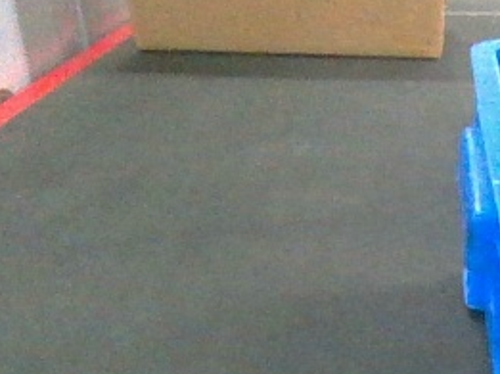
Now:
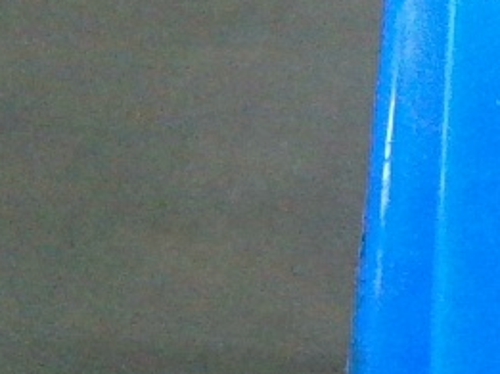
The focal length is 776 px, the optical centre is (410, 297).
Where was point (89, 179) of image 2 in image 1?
[196, 213]
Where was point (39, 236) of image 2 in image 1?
[167, 243]
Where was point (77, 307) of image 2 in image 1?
[206, 274]
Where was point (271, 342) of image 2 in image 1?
[353, 285]
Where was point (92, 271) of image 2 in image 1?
[212, 257]
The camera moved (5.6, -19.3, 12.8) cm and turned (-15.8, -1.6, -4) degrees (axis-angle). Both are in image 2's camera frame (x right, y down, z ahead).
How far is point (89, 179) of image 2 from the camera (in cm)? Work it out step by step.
In image 1: (196, 213)
Lens distortion: small
With the camera's turn undone = (196, 213) rotated by (15.8, 1.6, 4) degrees = (219, -30)
Shift in y = -30 - 179 = -209 px
Pixels from centre = -30 - 297 = -327 px
Depth = (focal length * move down - pixels from centre * move ahead) / shift = (776 * (-19.3) - (-327) * 12.8) / (-209) = (-14976.8 - (-4185.6)) / (-209) = -10791.2 / (-209) = 51.6 cm
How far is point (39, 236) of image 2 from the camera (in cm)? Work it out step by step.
In image 1: (167, 243)
Lens distortion: small
With the camera's turn undone = (167, 243) rotated by (15.8, 1.6, 4) degrees = (189, 2)
Shift in y = 2 - 236 = -234 px
Pixels from centre = 2 - 297 = -295 px
Depth = (focal length * move down - pixels from centre * move ahead) / shift = (776 * (-19.3) - (-295) * 12.8) / (-234) = (-14976.8 - (-3776)) / (-234) = -11200.8 / (-234) = 47.9 cm
